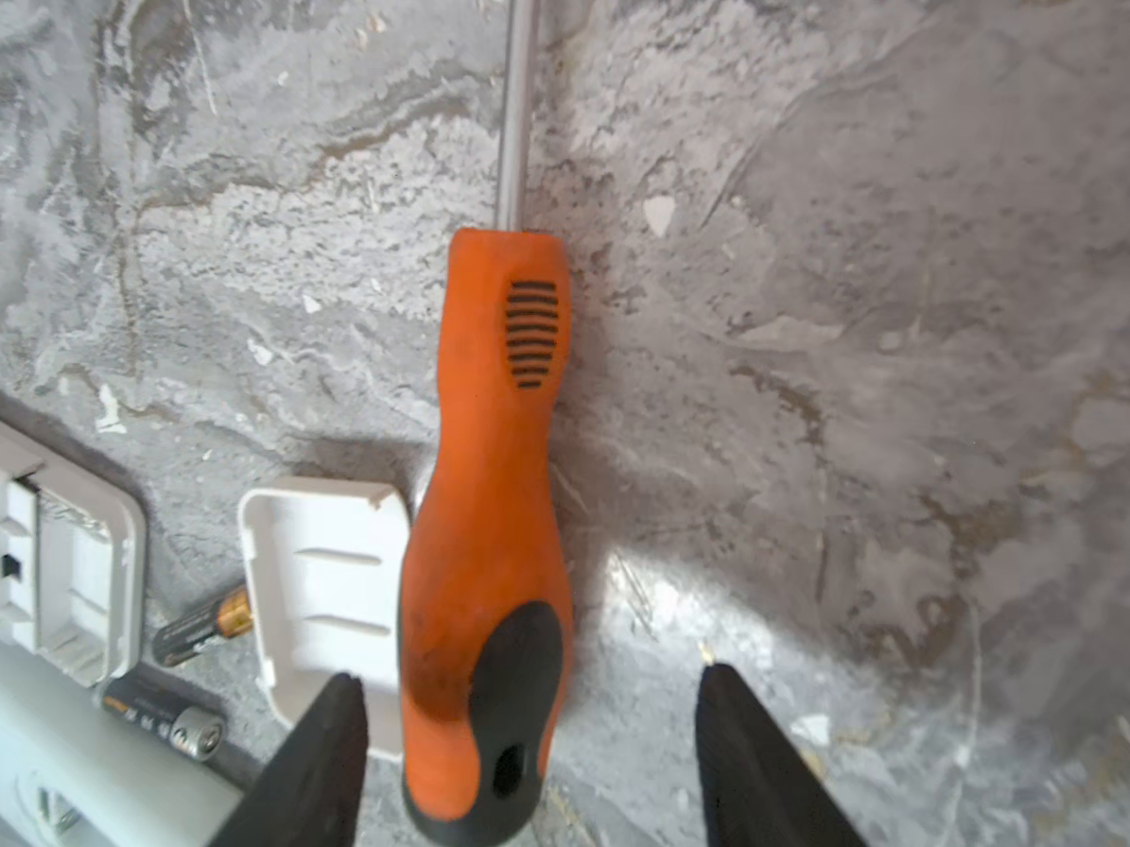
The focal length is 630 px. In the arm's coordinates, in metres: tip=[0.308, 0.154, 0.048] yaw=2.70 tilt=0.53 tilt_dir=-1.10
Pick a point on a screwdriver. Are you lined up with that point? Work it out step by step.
Screwdriver: pixel (486, 594)
Going straight down, the gripper lands at: (536, 675)
Gap right in the picture ≈ -0.006 m
Gap up in the picture ≈ 0.014 m
Picture right, in the arm's axes = (cos(yaw), sin(yaw)) = (cos(2.70), sin(2.70)) = (-0.904, 0.427)
Picture up, in the arm's axes = (-sin(yaw), cos(yaw)) = (-0.427, -0.904)
Move = gap right * picture right + gap up * picture up = -0.006 * (-0.904, 0.427) + 0.014 * (-0.427, -0.904) = (-0.001, -0.015) m
Target = tip + move = (0.308, 0.154) + (-0.001, -0.015) = (0.307, 0.139) m
Distance to move = sqrt((-0.001)^2 + (-0.015)^2) = 0.015 m
Lined up (within 0.02 m)? 0.015 < 0.02, so yes
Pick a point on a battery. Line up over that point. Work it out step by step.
Battery: pixel (146, 703)
Going straight down, the gripper lands at: (536, 675)
Gap right in the picture ≈ -0.126 m
Gap up in the picture ≈ -0.055 m
Picture right, in the arm's axes = (cos(yaw), sin(yaw)) = (cos(2.70), sin(2.70)) = (-0.904, 0.427)
Picture up, in the arm's axes = (-sin(yaw), cos(yaw)) = (-0.427, -0.904)
Move = gap right * picture right + gap up * picture up = -0.126 * (-0.904, 0.427) + (-0.055) * (-0.427, -0.904) = (0.137, -0.004) m
Target = tip + move = (0.308, 0.154) + (0.137, -0.004) = (0.445, 0.150) m
Distance to move = sqrt(0.137^2 + (-0.004)^2) = 0.137 m
Lined up already (within 0.02 m)? 0.137 >= 0.02, so no
